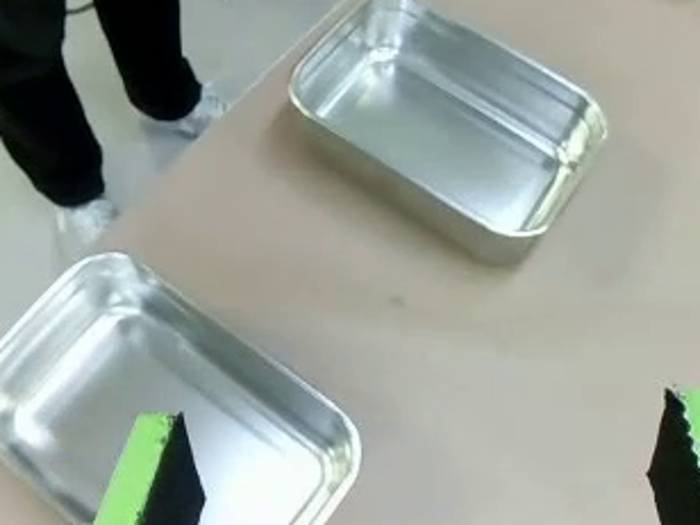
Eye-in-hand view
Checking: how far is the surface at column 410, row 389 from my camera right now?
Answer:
47.2 cm
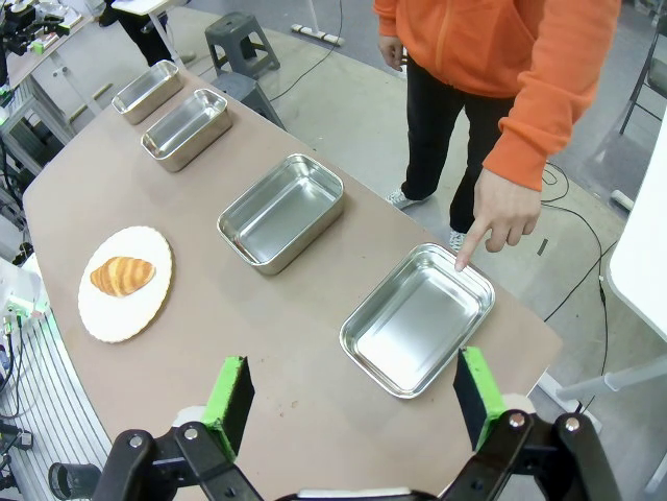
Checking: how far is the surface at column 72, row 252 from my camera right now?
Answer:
67.4 cm
